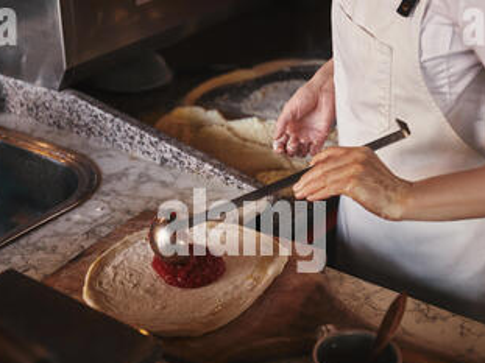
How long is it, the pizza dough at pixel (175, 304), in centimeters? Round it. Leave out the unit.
25
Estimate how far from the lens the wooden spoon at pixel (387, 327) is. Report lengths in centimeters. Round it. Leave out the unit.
120
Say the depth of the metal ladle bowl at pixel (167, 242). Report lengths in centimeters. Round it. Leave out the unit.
147
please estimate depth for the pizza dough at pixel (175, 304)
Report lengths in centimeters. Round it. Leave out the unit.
146
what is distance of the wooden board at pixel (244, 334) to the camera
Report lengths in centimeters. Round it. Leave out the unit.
140
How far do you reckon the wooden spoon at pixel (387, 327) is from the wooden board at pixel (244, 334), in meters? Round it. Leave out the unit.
0.25
